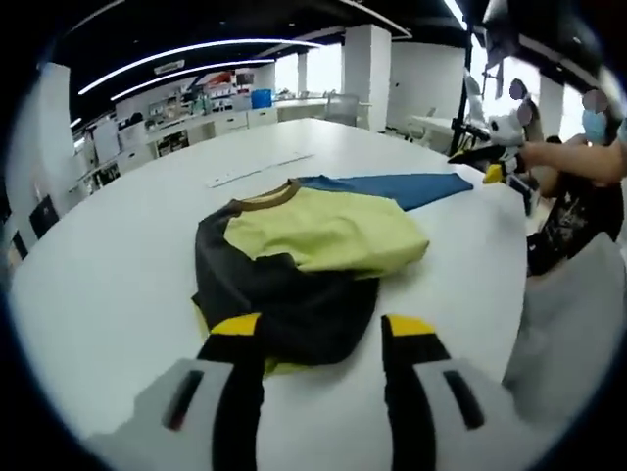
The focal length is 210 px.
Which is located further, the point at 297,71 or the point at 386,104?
the point at 297,71

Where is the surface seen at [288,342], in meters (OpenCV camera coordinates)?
(-0.024, 0.081, 0.134)

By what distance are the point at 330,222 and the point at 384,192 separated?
176 mm

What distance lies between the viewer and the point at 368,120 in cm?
339.0

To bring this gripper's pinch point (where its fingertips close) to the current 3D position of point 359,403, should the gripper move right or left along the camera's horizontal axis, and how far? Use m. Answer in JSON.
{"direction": "right", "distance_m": 0.032}

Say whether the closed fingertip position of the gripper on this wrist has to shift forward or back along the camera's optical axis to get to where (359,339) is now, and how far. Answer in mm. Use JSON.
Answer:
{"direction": "forward", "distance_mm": 26}

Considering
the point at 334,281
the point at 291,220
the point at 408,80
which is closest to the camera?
the point at 334,281

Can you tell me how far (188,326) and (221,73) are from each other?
270.48 inches

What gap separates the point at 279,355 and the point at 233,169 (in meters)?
0.47

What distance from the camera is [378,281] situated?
0.710ft

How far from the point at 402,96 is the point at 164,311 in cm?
530.2

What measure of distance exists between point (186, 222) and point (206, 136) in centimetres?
261.2

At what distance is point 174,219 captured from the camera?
0.32 m

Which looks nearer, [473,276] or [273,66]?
[473,276]

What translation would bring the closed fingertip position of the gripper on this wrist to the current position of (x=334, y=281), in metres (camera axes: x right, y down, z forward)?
(0.015, -0.004, 0.063)

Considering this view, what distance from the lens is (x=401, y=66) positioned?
134.29 inches

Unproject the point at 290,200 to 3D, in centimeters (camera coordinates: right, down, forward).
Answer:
(-5.3, -5.1, 34.9)

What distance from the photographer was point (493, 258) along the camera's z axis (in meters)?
0.24

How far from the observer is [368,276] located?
0.20m

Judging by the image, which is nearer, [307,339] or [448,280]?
[307,339]

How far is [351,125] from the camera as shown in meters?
2.48

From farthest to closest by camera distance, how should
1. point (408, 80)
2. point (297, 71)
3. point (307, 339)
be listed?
point (297, 71) → point (408, 80) → point (307, 339)

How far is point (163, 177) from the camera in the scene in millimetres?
498

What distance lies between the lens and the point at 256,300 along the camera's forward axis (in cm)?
16.2

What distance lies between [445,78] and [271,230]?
5022mm

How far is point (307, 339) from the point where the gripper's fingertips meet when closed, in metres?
0.03

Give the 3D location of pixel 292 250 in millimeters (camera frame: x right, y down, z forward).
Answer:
(-32, 22, 223)
